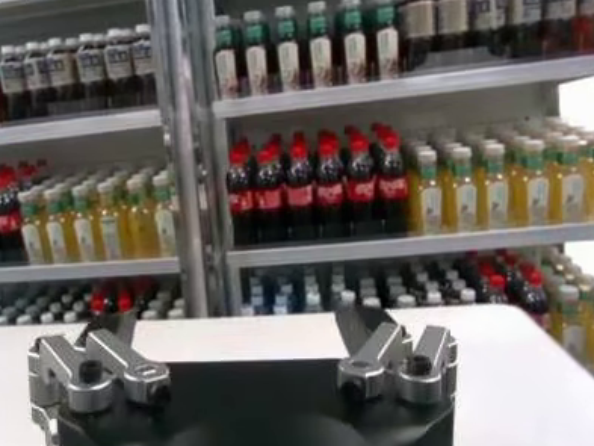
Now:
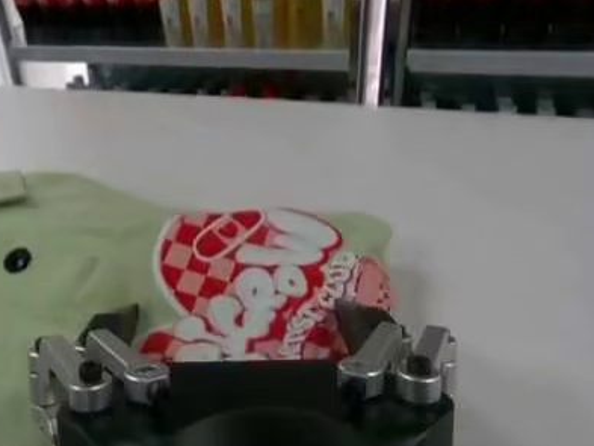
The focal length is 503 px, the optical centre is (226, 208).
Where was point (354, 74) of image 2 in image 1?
[186, 276]
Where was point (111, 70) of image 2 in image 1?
out of view
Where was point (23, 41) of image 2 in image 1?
out of view
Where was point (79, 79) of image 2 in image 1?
out of view
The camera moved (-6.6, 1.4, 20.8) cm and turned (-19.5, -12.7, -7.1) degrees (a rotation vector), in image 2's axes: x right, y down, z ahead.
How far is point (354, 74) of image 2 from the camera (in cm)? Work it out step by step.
Same point in image 1: (186, 276)
Lens distortion: small
Corrected for the turn = (186, 276) rotated by (19.5, 12.7, 7.1) degrees = (302, 104)
Shift in x = 302 − 354 = -52 px
Pixels from centre = 302 − 226 = 76 px
Depth = (focal length × move right − pixels from centre × move ahead) / shift = (503 × (-6.6) − 76 × 20.8) / (-52) = (-3319.8 − 1580.8) / (-52) = -4900.6 / (-52) = 94.2 cm
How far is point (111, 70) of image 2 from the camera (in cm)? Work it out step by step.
Same point in image 1: out of view, so can't triangulate
Depth ≈ 151.8 cm
